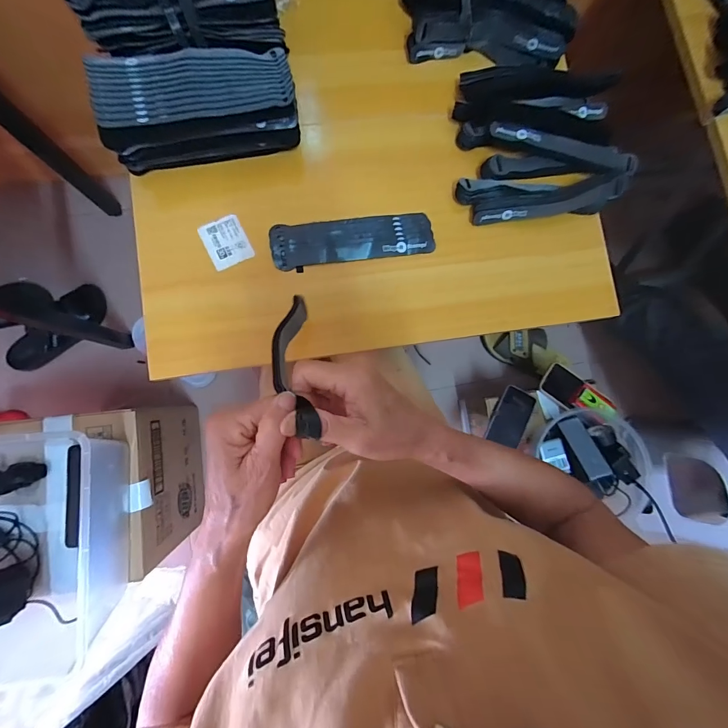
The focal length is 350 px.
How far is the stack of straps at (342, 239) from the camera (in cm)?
43.7
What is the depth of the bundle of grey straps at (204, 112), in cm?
39.1
